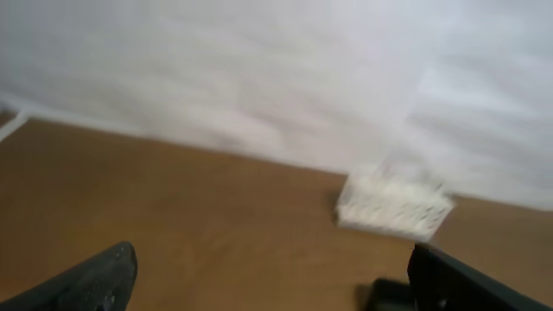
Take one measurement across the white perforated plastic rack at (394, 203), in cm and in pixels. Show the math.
Real span ~ 18.5 cm
Edges: (342, 193), (448, 212)
Apparent span = sqrt((448 - 342)**2 + (212 - 193)**2) = 108 px
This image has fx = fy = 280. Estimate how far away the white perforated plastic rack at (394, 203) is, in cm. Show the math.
Distance from the camera = focal length * real span / apparent span = 280 * 18.5 / 108 = 48.0 cm
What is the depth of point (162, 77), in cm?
57.5
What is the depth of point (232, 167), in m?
0.62
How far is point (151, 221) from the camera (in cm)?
44.5
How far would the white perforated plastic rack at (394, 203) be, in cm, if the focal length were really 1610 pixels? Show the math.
Distance from the camera = focal length * real span / apparent span = 1610 * 18.5 / 108 = 275.8 cm
